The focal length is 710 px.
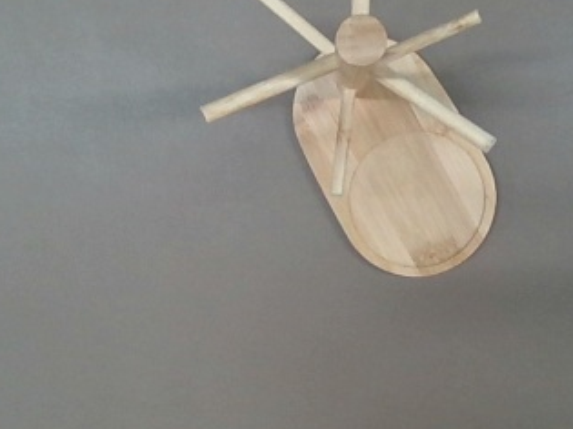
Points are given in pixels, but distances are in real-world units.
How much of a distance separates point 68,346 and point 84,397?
5.0 cm

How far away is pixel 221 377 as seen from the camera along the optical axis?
2.137ft

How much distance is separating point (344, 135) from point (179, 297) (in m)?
0.250

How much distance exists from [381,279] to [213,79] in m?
0.231

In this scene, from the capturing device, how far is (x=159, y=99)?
62.7 centimetres

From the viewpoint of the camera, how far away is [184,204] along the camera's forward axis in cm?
63.6

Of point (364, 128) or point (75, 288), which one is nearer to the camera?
point (364, 128)

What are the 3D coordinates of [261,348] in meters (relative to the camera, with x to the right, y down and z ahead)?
(-0.023, 0.122, 0.646)

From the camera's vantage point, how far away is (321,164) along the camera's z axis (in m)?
0.616

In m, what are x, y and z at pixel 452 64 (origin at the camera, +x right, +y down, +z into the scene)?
(0.144, -0.130, 0.608)

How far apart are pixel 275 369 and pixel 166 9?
0.335 meters

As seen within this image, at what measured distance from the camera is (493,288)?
627mm

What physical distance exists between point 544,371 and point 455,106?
25.5 centimetres

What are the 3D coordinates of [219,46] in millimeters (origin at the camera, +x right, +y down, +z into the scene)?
(-58, -146, 619)

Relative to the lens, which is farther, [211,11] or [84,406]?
[84,406]

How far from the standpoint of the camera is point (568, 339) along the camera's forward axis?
0.627 meters

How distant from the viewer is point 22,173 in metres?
0.641

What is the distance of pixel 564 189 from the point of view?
61.3cm

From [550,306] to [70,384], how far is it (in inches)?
17.56

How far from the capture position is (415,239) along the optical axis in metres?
0.618

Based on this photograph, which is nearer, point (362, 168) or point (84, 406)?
point (362, 168)
